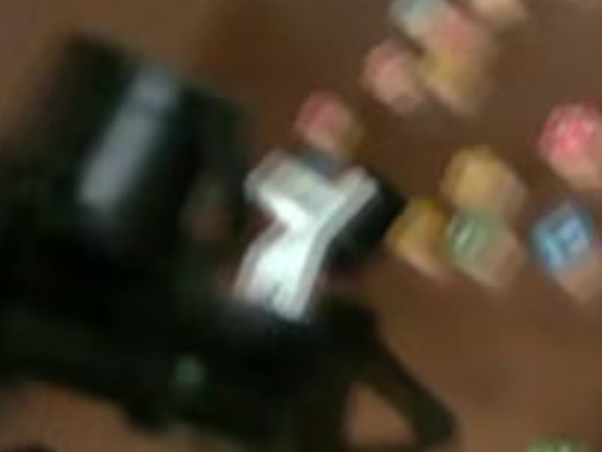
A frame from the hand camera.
Tell me the distance from the camera to the spot at <376, 214>.
A. 5.9cm B. 22.9cm C. 45.3cm D. 11.6cm
C
Tell me the distance from the camera to the spot at <447, 373>.
A. 55.7cm B. 20.1cm C. 33.5cm
A
Tell me the distance from the camera to the spot at <210, 276>.
A. 38.5cm B. 82.0cm C. 174.6cm
A
